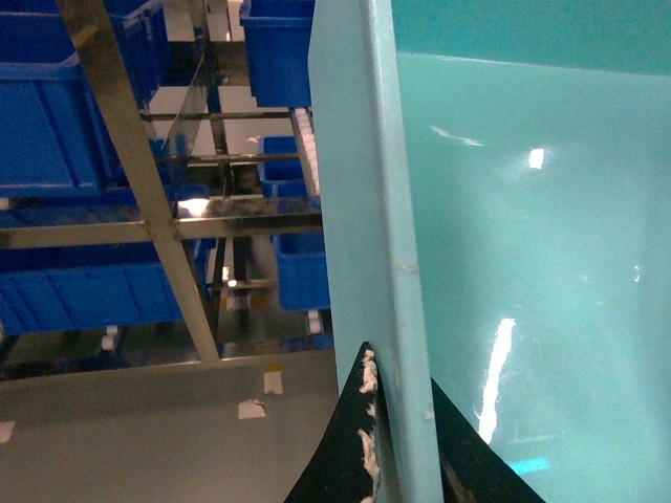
The spot at pixel [444, 454] further away than the spot at pixel [462, 247]? (Y/N)
Answer:
N
What's the range from the camera to the spot at pixel [643, 383]? I need it in cm. Number only.
Answer:
19.2
How far back from the lens is the spot at pixel [109, 294]? I need it in cm. Number only.
Answer:
82.6
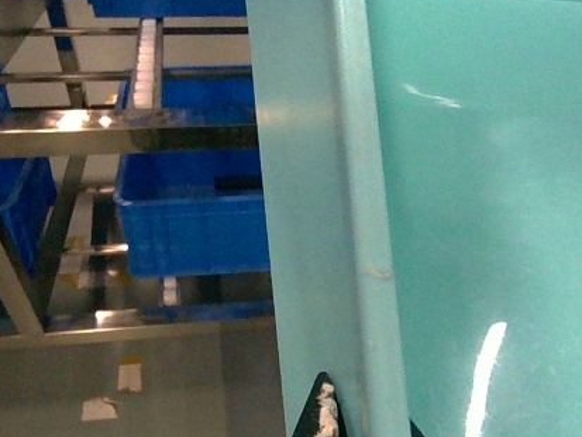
The spot at pixel [457, 248] further away than the spot at pixel [364, 391]? (Y/N)
Answer:
Y
What's the range from the camera to the spot at pixel [481, 9]? I need it in cm. Number only.
Answer:
20.0
How far back from the lens is the spot at pixel [546, 415]? I need it in cm. Number only.
Answer:
17.5
